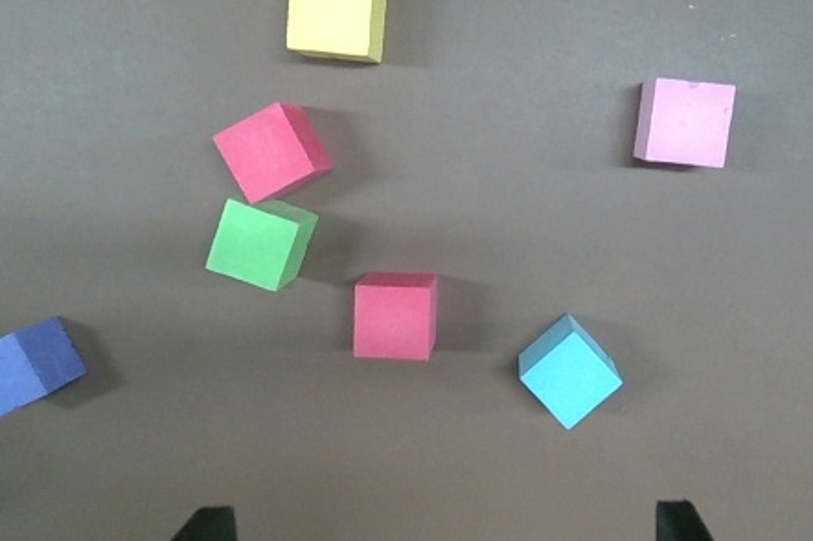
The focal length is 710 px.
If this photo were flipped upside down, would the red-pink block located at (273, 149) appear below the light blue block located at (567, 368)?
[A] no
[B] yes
B
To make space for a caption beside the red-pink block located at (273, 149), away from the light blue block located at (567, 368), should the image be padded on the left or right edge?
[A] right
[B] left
B
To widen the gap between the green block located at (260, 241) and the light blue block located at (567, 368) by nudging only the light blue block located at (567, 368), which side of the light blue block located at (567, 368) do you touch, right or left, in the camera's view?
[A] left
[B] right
A
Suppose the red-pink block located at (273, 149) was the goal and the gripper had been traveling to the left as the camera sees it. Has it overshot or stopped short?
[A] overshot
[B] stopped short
B
